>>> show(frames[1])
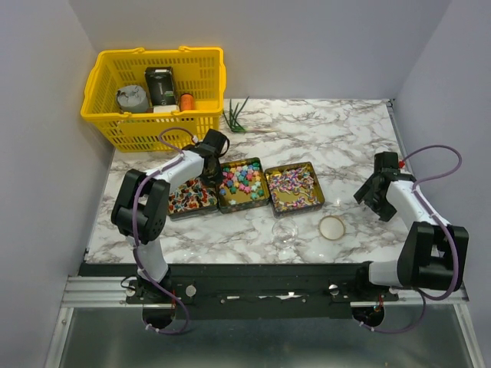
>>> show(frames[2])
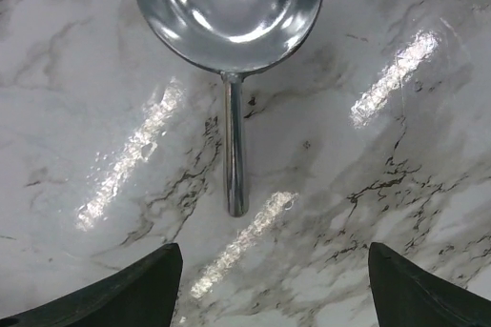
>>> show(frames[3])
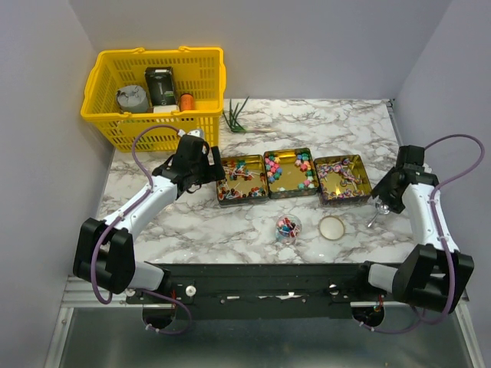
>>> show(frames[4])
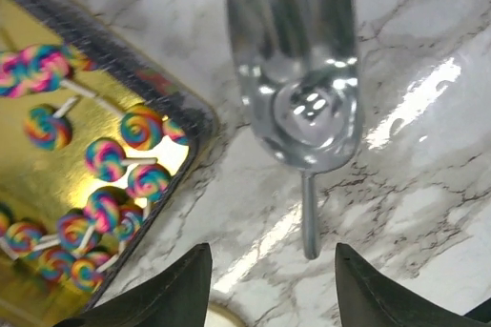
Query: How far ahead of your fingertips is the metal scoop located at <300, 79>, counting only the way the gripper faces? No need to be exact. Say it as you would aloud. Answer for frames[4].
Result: ninety-one millimetres
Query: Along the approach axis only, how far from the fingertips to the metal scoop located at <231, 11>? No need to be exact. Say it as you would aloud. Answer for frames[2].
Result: fifty-four millimetres
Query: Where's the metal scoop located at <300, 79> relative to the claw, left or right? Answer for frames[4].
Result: right
